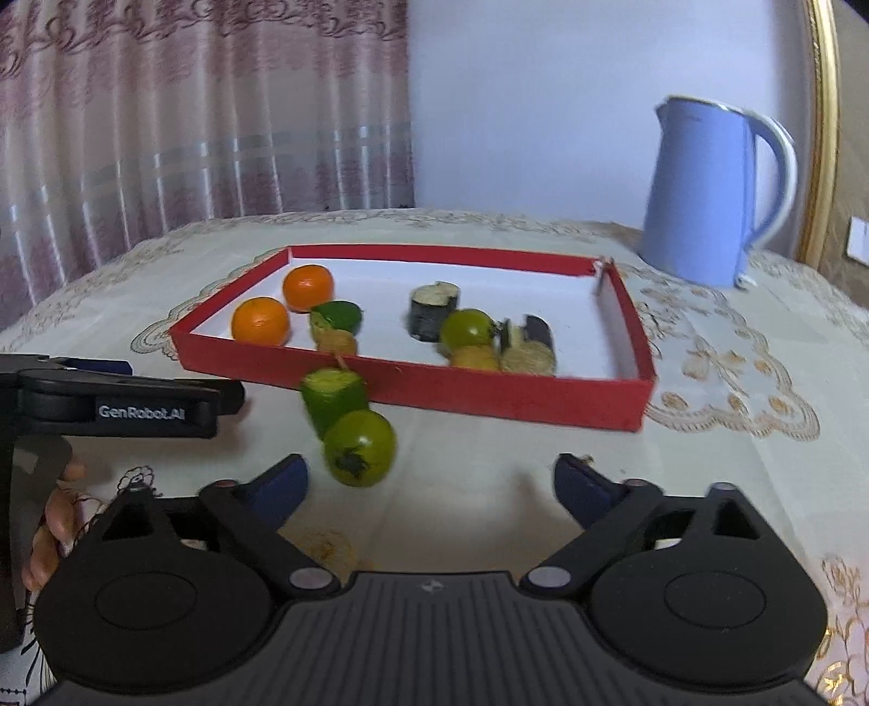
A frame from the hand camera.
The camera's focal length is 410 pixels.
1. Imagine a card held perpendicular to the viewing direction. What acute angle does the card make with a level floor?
about 58°
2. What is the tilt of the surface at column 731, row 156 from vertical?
about 3°
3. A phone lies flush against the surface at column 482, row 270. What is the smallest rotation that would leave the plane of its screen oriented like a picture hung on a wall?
about 23°
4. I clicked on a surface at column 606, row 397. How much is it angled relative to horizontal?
about 87°
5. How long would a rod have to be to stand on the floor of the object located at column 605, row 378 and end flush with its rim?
about 1.3 in
